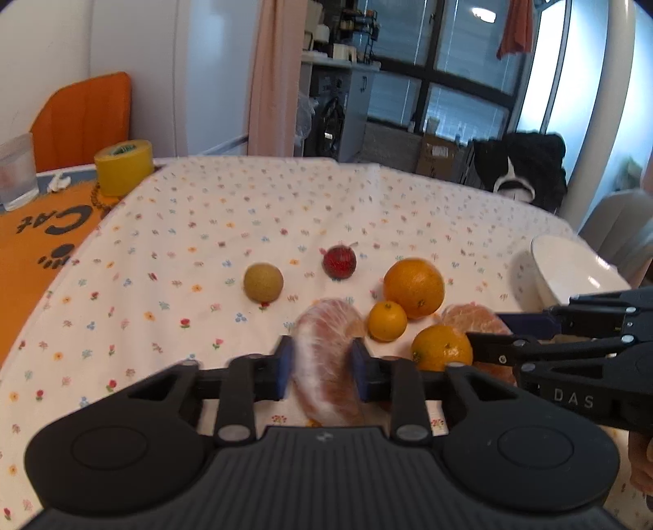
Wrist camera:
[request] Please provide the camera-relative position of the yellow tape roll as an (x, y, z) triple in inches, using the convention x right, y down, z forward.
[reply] -9.4, -5.1, 11.3
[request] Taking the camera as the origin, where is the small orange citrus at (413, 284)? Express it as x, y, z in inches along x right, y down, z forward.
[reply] 2.3, 0.3, 7.5
